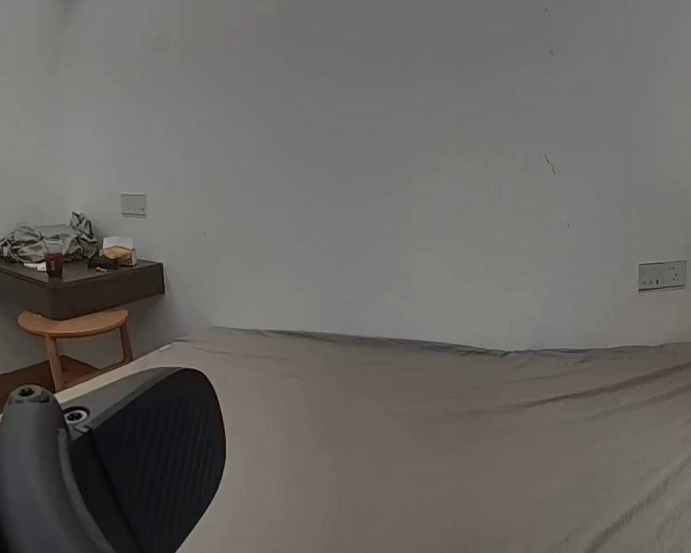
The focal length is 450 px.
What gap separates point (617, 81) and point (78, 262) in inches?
88.85

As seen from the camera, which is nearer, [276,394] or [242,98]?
[276,394]

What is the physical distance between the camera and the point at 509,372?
1.32 metres

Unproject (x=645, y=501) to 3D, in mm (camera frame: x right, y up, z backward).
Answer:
(488, -450, -644)

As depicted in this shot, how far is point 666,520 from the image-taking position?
1.901 feet

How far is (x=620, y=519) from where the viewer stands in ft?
2.06

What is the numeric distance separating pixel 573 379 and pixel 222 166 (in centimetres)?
149.5

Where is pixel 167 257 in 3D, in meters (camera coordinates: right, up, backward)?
(-0.802, 0.050, -1.981)

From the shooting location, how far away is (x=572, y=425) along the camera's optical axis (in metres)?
0.96

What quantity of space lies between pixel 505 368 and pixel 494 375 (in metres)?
0.06

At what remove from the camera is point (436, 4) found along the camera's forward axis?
1361 millimetres

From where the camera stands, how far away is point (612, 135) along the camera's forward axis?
1.23 m

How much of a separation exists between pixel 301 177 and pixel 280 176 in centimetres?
9.2

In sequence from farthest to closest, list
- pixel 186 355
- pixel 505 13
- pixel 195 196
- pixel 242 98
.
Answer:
1. pixel 195 196
2. pixel 242 98
3. pixel 186 355
4. pixel 505 13

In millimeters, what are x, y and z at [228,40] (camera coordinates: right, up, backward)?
(-537, 936, -1691)

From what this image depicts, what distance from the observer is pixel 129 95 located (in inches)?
76.30

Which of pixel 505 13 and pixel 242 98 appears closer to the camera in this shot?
pixel 505 13

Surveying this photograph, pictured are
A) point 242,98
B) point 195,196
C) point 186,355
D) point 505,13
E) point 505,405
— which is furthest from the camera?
point 195,196

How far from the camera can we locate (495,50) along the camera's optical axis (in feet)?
4.33

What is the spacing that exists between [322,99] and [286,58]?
0.24m

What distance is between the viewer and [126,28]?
1.90 meters

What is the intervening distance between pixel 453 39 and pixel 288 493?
142.6 cm

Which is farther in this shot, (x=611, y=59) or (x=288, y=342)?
(x=288, y=342)
